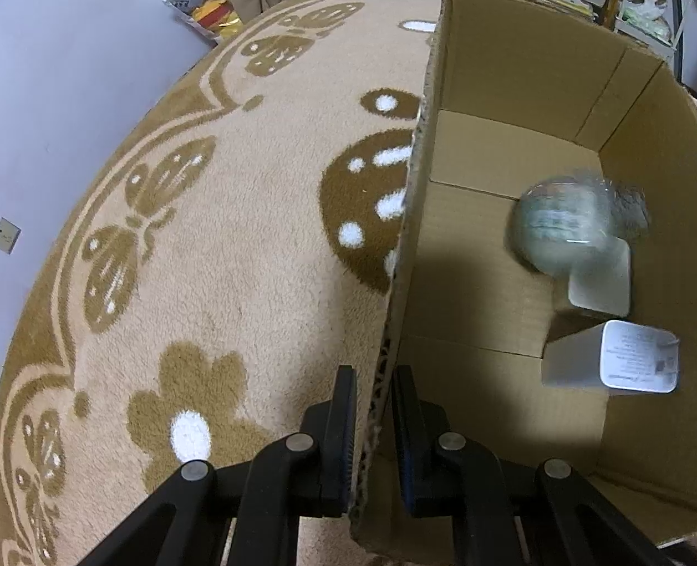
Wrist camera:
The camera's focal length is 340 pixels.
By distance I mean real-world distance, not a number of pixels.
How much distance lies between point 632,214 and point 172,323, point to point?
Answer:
About 0.297 m apart.
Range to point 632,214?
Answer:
It's roughly 0.141 m from the lens.
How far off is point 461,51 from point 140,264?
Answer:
Best guess: 0.275 m.
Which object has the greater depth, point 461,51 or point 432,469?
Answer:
Point 461,51, by depth.
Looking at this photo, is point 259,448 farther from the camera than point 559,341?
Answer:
Yes.
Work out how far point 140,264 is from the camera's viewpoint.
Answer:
0.238 m, roughly.
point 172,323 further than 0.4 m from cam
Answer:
No.
